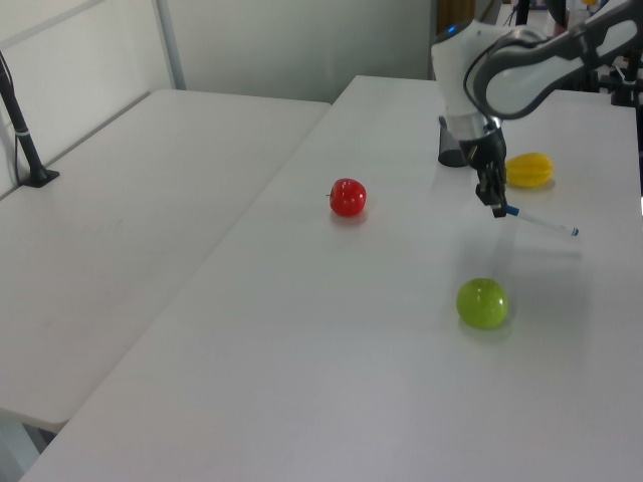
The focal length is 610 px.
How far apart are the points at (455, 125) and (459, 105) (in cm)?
3.8
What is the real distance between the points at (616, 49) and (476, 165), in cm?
30.4
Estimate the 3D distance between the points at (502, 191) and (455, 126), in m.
0.177
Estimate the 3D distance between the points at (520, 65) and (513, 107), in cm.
6.0
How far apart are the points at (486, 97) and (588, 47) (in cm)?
14.6
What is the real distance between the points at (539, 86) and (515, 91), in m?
0.032
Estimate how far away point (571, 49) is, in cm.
83.0
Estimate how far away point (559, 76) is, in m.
0.853
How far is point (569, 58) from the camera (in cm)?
83.6
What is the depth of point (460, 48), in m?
0.953
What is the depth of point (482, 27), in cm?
95.6
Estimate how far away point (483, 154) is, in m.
1.049
